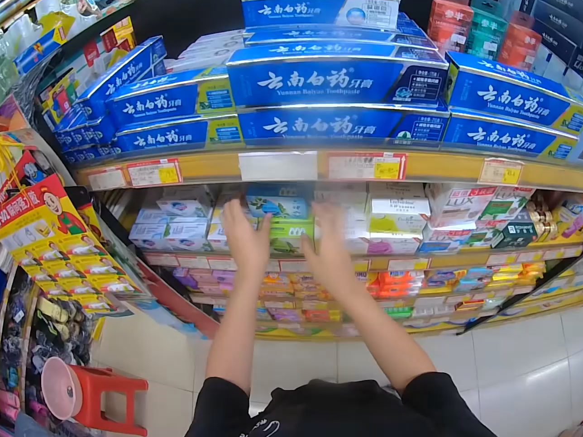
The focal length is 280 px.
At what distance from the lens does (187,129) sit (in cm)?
31.0

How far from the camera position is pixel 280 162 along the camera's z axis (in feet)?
1.083

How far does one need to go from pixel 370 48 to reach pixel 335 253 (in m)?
0.287

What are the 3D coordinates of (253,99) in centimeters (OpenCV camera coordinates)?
(-4.2, -12.2, 26.8)

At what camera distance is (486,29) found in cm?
24.4

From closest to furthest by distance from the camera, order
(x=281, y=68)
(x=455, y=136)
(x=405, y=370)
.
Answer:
(x=281, y=68), (x=455, y=136), (x=405, y=370)

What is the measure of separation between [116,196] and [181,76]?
391 millimetres

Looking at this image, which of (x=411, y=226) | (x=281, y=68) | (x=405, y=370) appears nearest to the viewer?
(x=281, y=68)

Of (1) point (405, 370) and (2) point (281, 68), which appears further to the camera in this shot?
(1) point (405, 370)

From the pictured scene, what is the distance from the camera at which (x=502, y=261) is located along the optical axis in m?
0.492

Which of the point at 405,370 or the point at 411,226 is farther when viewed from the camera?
the point at 411,226

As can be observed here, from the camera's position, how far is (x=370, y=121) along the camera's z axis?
0.916 feet

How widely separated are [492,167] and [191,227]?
52.8 centimetres

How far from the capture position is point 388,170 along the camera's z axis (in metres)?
0.317

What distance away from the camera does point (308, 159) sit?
0.324 m

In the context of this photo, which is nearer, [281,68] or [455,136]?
[281,68]

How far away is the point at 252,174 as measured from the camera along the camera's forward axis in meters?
0.344

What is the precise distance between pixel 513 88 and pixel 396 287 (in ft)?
1.929

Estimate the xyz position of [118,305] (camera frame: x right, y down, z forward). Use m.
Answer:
(-0.428, 0.204, 0.557)

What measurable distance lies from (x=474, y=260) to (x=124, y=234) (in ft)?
2.527

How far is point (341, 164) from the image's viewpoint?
1.059 ft

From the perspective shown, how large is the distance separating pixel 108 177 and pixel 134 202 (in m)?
0.287

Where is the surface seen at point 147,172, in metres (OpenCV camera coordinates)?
(-0.206, -0.064, 0.354)
